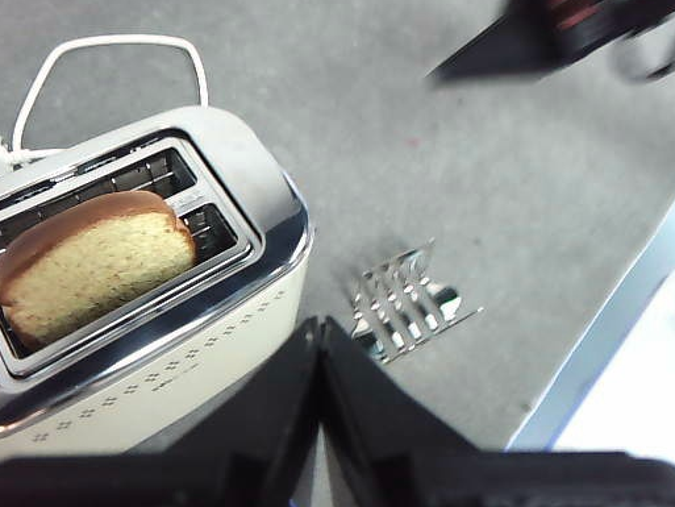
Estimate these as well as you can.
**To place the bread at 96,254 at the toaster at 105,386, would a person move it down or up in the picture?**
down

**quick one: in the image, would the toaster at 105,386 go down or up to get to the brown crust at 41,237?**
up

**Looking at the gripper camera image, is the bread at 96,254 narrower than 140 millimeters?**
yes

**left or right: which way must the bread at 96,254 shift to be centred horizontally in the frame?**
right

